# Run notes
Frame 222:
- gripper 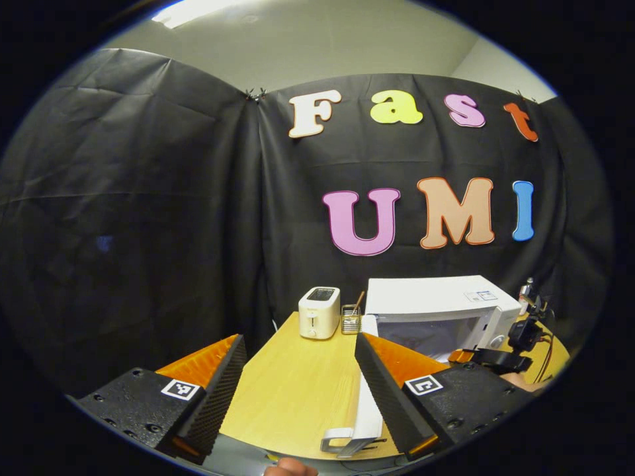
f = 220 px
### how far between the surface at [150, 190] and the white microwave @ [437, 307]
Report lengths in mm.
about 776 millimeters

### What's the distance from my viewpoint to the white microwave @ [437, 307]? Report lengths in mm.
about 383 millimeters

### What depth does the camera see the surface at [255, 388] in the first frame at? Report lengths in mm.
about 387 millimeters

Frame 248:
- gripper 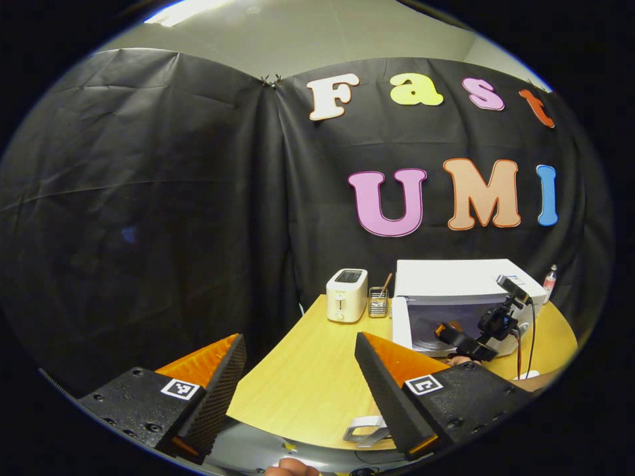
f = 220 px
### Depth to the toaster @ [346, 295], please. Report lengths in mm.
about 637 millimeters

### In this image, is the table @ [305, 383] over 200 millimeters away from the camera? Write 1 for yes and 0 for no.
1

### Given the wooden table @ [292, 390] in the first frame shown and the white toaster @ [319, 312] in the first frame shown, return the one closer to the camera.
the wooden table

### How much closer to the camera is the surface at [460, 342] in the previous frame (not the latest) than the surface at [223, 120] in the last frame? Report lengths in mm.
173 millimeters

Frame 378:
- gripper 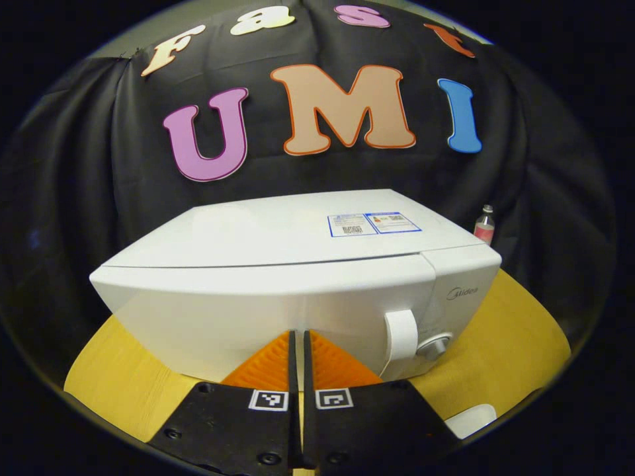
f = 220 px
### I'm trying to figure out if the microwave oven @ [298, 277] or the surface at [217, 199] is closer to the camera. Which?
the microwave oven @ [298, 277]

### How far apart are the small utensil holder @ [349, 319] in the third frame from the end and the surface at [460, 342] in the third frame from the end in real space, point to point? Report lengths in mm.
about 401 millimeters

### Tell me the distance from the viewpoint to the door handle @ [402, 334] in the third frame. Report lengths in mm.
about 117 millimeters

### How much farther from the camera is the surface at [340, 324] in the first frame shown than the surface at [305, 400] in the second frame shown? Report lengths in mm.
408 millimeters

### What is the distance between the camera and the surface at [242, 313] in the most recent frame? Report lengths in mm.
about 124 millimeters

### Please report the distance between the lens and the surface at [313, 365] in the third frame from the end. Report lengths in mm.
about 505 millimeters

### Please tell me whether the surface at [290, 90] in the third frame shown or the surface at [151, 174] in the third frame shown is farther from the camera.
the surface at [151, 174] in the third frame shown

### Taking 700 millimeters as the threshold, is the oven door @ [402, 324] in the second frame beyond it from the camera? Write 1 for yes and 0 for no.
0

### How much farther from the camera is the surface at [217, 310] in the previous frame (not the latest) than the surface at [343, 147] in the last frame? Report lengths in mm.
91 millimeters

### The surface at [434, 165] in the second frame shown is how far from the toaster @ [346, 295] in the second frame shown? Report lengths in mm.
about 621 millimeters

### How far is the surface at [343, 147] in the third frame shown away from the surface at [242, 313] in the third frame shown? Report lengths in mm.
about 479 millimeters

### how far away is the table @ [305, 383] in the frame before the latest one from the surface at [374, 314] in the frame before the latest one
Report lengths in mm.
about 381 millimeters

